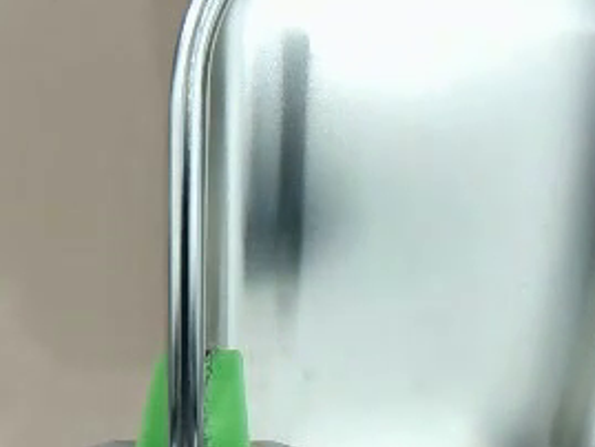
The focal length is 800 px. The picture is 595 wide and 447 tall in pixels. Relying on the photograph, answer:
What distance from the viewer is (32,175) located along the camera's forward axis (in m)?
0.32

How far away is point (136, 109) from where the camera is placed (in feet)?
1.06

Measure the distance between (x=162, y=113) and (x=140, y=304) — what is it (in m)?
0.09

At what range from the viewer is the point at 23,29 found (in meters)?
0.30

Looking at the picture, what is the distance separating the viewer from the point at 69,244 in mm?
331

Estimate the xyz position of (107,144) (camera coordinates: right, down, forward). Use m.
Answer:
(-0.078, -0.032, 0.324)

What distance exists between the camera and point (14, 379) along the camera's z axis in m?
0.34

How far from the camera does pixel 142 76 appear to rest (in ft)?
1.05

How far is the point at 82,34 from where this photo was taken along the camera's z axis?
1.013 ft

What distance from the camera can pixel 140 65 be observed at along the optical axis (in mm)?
319

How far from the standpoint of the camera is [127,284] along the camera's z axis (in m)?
0.34

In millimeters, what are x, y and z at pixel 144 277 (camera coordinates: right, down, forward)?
(-66, 24, 344)

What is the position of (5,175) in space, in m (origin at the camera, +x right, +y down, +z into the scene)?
(-0.120, -0.019, 0.315)
